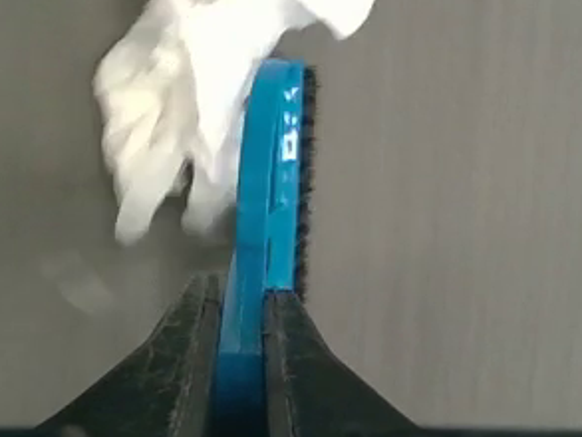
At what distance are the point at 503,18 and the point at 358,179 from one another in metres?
0.099

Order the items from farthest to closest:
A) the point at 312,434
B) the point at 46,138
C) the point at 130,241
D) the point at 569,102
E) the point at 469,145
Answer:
the point at 569,102 > the point at 469,145 > the point at 130,241 > the point at 46,138 > the point at 312,434

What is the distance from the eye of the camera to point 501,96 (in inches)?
12.68

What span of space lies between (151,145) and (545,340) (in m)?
0.253

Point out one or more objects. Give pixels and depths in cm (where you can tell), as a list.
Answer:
- slim blue plastic brush (271, 187)
- crumpled white paper wad (215, 78): 20.3 cm

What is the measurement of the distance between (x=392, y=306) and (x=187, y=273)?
0.099 meters

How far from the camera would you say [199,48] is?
0.660 feet

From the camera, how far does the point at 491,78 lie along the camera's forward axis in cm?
31.4

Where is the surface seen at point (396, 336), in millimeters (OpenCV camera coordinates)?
(40, 46, 306)

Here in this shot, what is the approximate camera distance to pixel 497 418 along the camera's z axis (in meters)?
0.369

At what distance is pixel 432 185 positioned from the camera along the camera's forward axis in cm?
30.2

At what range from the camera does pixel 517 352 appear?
0.370 m

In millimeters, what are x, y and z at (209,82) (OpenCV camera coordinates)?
(-21, -36, 202)

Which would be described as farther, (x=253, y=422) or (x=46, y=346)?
(x=46, y=346)

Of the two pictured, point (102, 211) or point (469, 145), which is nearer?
point (102, 211)

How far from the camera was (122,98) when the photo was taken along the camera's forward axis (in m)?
0.202

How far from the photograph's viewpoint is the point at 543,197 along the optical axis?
35.9cm

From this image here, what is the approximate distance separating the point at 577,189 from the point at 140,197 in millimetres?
244
